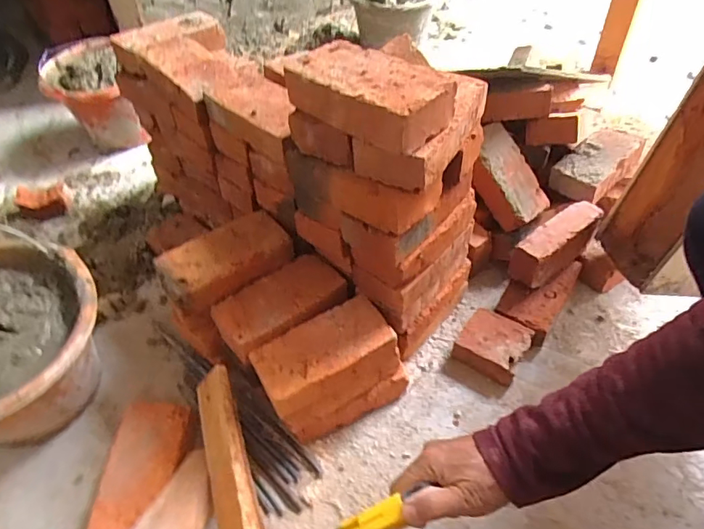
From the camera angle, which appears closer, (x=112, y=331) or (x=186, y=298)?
(x=186, y=298)

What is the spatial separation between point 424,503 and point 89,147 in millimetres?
973

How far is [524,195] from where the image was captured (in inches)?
28.88

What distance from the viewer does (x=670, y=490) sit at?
566 mm

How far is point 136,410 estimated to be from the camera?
60.6 cm

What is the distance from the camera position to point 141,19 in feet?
3.486

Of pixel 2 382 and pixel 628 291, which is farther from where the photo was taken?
pixel 628 291

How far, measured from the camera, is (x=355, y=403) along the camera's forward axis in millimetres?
618

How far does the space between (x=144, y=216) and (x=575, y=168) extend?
725mm

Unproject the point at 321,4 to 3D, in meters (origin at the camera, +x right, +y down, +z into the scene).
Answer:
(-0.083, -0.716, 1.337)

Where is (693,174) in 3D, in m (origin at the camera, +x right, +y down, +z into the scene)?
(0.426, -0.113, 0.603)

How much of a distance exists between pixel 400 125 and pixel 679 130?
1.368 ft

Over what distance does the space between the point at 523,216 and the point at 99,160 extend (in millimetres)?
824

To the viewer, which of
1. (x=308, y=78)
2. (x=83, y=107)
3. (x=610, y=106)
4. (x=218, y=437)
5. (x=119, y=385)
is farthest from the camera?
(x=610, y=106)

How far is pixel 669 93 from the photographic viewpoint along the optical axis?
1.340 metres

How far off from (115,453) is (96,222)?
0.438 metres

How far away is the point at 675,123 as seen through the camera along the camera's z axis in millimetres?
605

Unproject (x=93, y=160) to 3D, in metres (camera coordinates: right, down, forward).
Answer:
(-0.524, -0.211, 0.998)

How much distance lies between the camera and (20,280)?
2.041 ft

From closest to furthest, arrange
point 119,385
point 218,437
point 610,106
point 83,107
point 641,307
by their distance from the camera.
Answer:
point 218,437, point 119,385, point 641,307, point 83,107, point 610,106

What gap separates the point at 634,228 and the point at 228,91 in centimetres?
58.4

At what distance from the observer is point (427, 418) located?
640 millimetres
